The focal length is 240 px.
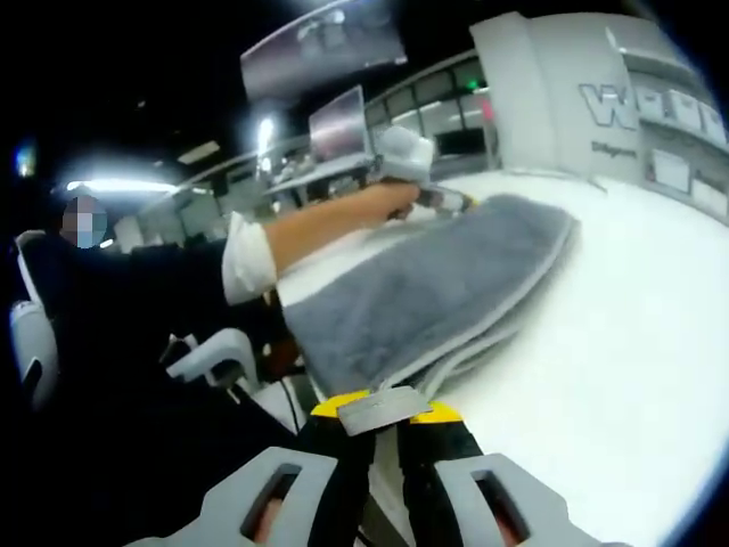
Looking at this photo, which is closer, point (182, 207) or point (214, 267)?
point (214, 267)

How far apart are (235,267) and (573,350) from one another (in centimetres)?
36.9

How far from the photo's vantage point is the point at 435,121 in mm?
3541

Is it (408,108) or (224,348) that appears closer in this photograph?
(224,348)

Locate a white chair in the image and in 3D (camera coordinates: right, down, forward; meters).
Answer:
[211, 359], at (-0.294, 0.137, 0.336)

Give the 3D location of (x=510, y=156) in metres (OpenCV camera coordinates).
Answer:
(1.637, -1.544, 2.349)

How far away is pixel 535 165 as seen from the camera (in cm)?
212.7

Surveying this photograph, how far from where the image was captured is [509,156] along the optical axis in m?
2.362

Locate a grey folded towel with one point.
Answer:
(439, 299)

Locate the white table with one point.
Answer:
[638, 331]

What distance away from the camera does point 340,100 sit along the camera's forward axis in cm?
64.3

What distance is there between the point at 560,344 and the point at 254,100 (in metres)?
1.113

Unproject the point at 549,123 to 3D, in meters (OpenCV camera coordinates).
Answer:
(1.884, -1.739, 1.698)

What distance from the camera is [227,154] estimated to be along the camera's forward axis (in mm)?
3530

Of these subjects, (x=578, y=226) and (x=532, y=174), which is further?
(x=532, y=174)

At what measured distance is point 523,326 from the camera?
0.491 feet

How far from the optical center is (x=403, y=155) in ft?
0.976

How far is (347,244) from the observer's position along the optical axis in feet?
1.321

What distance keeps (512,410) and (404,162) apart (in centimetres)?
30.8

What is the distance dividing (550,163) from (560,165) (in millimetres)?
133
